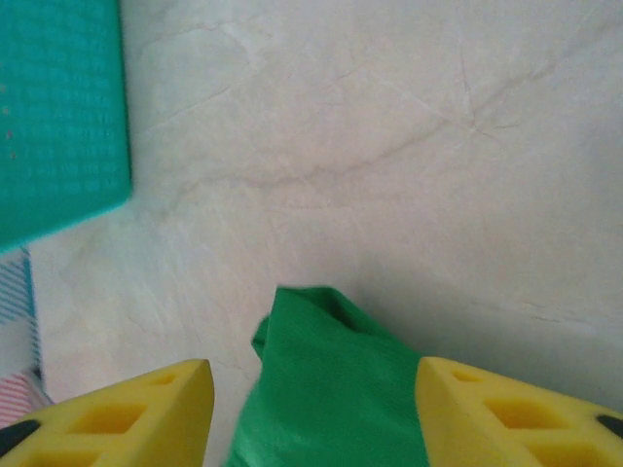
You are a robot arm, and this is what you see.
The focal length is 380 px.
- Camera-to-point [485, 236] range, in centimeters? Digits only.
= 13.6
- Out of point [385, 341] and point [226, 249], which is closer in?
= point [385, 341]
- For this photo, is point [415, 319] or point [589, 212] closer to the camera?
= point [589, 212]
- Depth-wise, point [352, 300] or point [455, 148]: which comes first?
= point [455, 148]
- How far off is point [226, 249] from point [415, 319], in centimeters? Digits only.
= 11.7
